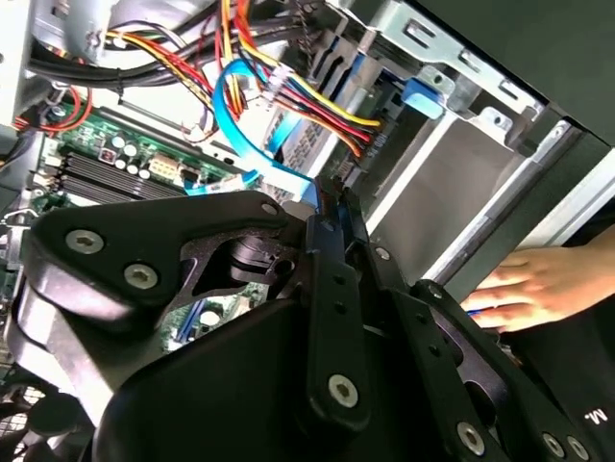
Identify whichever of the spot at column 544, row 108 and the spot at column 350, row 231 lies farther from the camera.
Answer:
The spot at column 544, row 108.
i need the depth for the spot at column 200, row 178
Answer:
Roughly 316 millimetres.
how far past the spot at column 559, row 122 is the spot at column 173, row 89, depth-wise
Answer:
Roughly 124 millimetres.
Which one is closer to the lens, the spot at column 400, row 303 or the spot at column 311, row 352, in this image?
Answer:
The spot at column 311, row 352.
Let me check the distance from the spot at column 544, row 108 to the spot at column 311, row 352.
Answer:
Roughly 152 millimetres.
